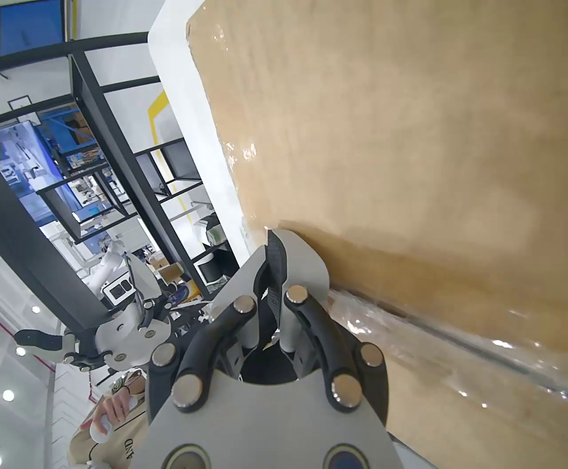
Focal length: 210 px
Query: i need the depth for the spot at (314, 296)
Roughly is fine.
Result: Approximately 0.09 m.
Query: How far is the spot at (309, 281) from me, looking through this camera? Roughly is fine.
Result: Looks like 0.09 m.
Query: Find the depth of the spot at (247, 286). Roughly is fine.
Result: 0.10 m.
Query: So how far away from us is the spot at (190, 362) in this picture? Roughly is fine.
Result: Maybe 0.06 m.
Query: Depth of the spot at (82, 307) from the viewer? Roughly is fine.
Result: It's roughly 0.66 m from the lens.
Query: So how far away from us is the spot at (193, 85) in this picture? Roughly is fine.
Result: It's roughly 0.37 m from the lens.
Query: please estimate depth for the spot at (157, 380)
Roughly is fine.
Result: Roughly 0.06 m.
